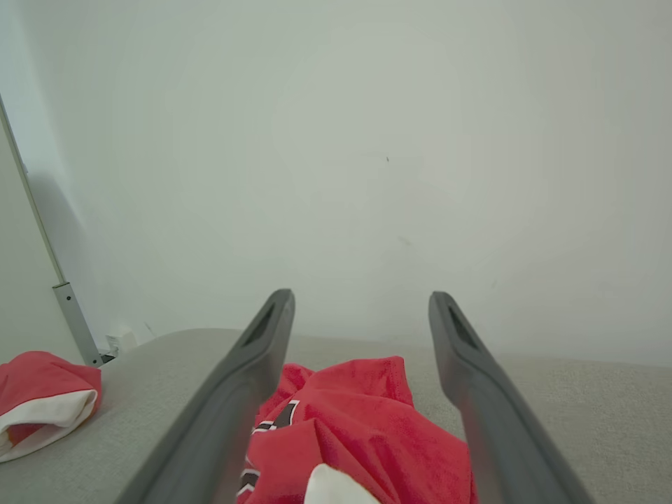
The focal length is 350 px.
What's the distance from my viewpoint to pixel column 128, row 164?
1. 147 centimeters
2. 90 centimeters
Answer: 2
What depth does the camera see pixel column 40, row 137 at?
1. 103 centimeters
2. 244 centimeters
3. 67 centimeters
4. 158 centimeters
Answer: 1
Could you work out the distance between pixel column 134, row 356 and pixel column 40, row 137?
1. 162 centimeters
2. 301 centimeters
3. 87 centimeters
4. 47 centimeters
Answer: 3
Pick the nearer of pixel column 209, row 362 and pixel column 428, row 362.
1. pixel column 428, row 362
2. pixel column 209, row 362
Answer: 1
